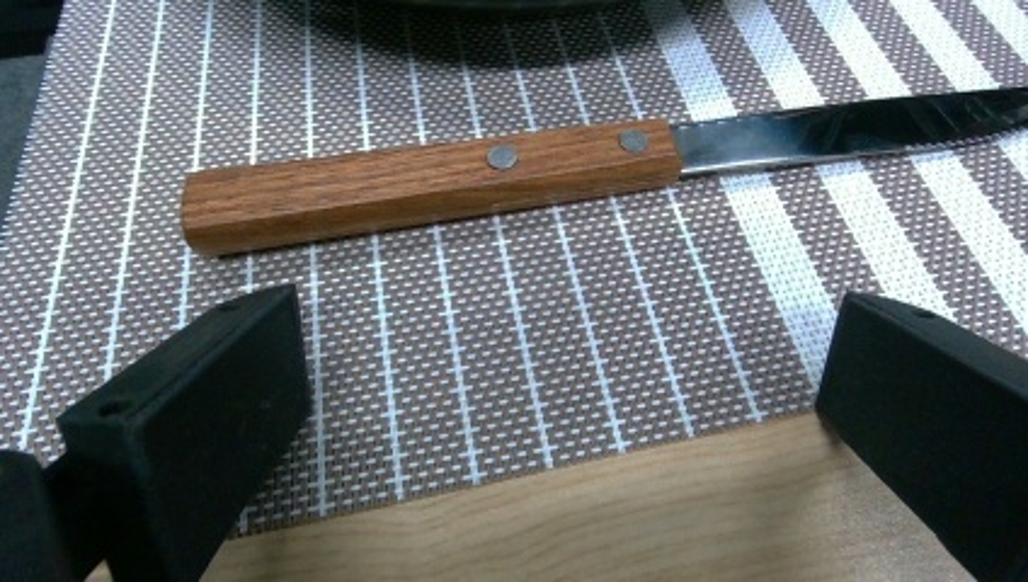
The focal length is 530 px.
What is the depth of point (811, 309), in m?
0.104
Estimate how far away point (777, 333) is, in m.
0.101
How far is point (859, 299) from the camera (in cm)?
7.8
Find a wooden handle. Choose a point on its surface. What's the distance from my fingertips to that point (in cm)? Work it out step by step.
Where the fingertips would meet: pixel (559, 326), depth ≈ 11.4 cm
Wooden handle: pixel (277, 204), depth ≈ 9.9 cm
Forward = object depth - fingertip depth = 9.9 - 11.4 = -1.5 cm
Right of the fingertips ≈ -5.4 cm
Down from the fingertips ≈ -2.4 cm
Distance = sqrt(forward^2 + right^2 + down^2) = sqrt((-1.5)^2 + (-5.4)^2 + (-2.4)^2) = 6.1 cm
